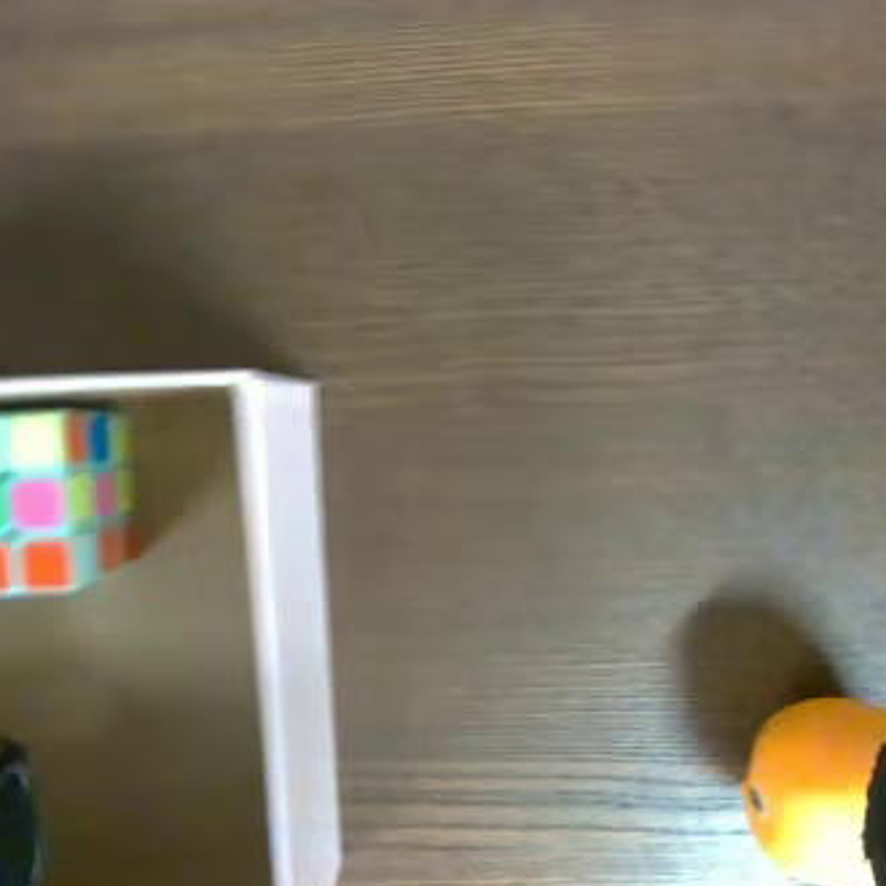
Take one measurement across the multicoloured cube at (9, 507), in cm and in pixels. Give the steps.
Actual size ≈ 5.6 cm
Edge pixels: (3, 415), (16, 594)
Apparent size = √((16 − 3)² + (594 − 415)²) = 179 px
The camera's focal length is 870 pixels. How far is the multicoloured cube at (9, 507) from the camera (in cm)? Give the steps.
Distance = focal length × actual size ÷ apparent size = 870 × 5.6 ÷ 179 = 27.2 cm
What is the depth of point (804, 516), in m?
0.323
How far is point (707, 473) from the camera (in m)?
0.323
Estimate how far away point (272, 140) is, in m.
0.315
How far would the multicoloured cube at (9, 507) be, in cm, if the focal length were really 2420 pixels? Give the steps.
Distance = focal length × actual size ÷ apparent size = 2420 × 5.6 ÷ 179 = 75.7 cm
